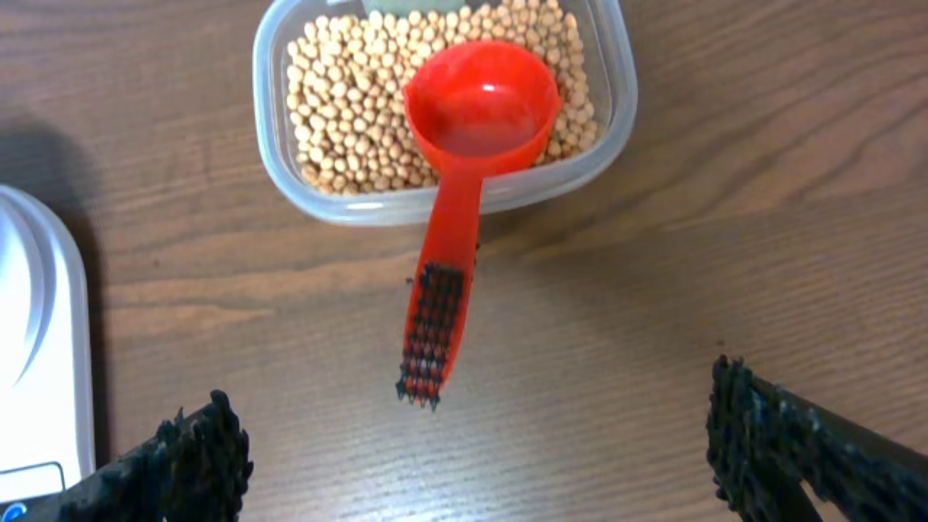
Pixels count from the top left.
the scale at (x=47, y=399) L-R distance from jaws (centimetres; positive means left): 21.0
fingertip plane to the scale at (x=47, y=399) (centimetres): 11.2
horizontal and vertical TCP correction for the scoop at (x=482, y=96) (centimetres; positive means left and down): -1.0, -4.9
